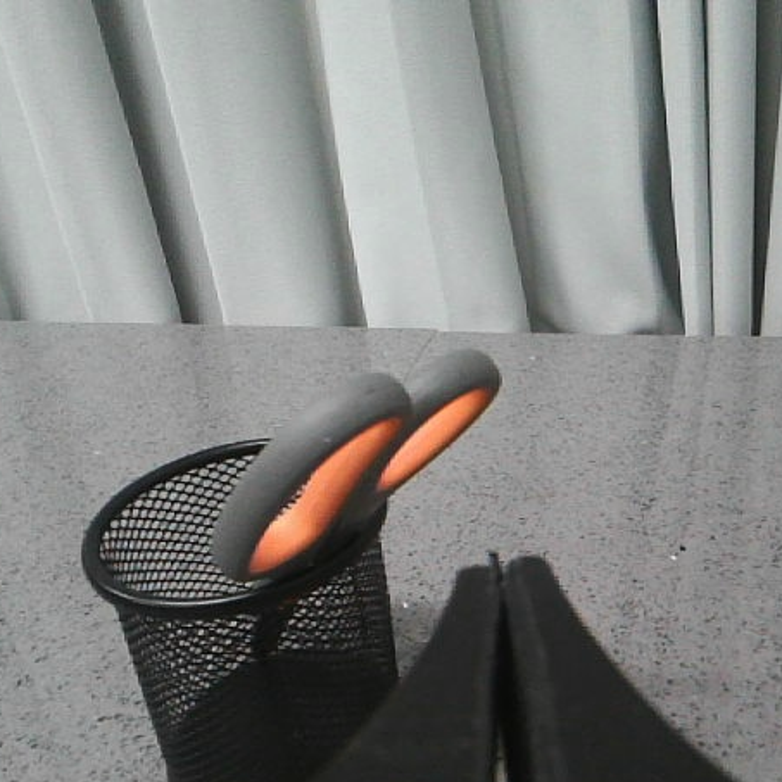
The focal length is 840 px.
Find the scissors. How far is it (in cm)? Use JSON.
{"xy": [344, 479], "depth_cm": 19.4}
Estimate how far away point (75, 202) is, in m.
0.639
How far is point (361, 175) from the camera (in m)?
0.607
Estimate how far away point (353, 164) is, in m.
0.605
